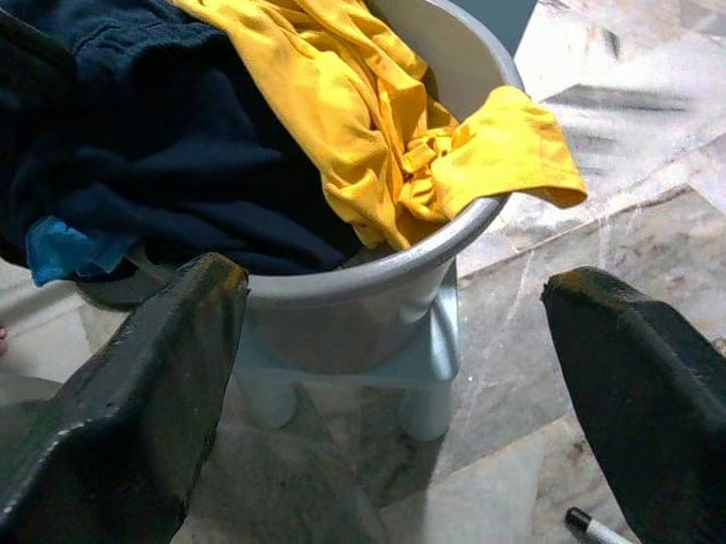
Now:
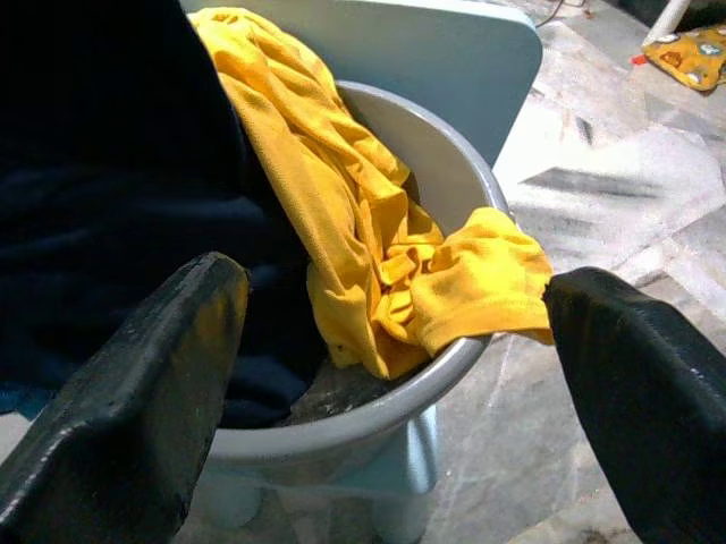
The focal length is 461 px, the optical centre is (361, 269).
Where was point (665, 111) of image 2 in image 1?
[700, 17]
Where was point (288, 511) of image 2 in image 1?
[322, 413]
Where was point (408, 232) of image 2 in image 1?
[428, 126]
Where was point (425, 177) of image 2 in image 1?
[443, 71]
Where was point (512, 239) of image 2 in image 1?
[528, 111]
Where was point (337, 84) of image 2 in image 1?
out of view
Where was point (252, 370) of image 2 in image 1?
[290, 234]
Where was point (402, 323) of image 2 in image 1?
[424, 204]
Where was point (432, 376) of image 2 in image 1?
[448, 233]
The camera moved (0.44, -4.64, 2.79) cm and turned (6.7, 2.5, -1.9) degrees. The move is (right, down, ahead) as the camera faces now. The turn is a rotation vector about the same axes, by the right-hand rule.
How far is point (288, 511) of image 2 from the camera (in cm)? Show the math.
In image 1: (322, 413)
Lens distortion: small
Corrected for the turn = (322, 413) rotated by (-6.7, -2.5, 1.9) degrees = (293, 474)
Shift in y = 474 − 511 = -37 px
Pixels from centre = 474 − 269 = 205 px
Depth = (focal length × move down − pixels from centre × move ahead) / shift = (461 × (-4.64) − 205 × 2.79) / (-37) = (-2139.04 − 571.95) / (-37) = -2710.99 / (-37) = 73.3 cm
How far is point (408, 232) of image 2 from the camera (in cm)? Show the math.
In image 1: (428, 126)
Lens distortion: small
Corrected for the turn = (428, 126) rotated by (-6.7, -2.5, 1.9) degrees = (410, 186)
Shift in y = 186 − 232 = -46 px
Pixels from centre = 186 − 269 = -83 px
Depth = (focal length × move down − pixels from centre × move ahead) / shift = (461 × (-4.64) − (-83) × 2.79) / (-46) = (-2139.04 − (-231.57)) / (-46) = -1907.47 / (-46) = 41.5 cm
